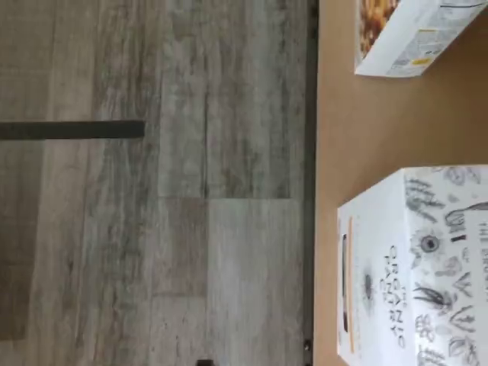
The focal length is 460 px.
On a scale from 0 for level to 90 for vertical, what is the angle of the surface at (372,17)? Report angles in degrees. approx. 89°
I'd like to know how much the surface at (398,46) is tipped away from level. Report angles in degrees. approx. 89°
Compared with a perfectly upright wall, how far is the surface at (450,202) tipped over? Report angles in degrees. approx. 84°
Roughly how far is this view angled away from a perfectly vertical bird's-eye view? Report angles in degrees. approx. 9°
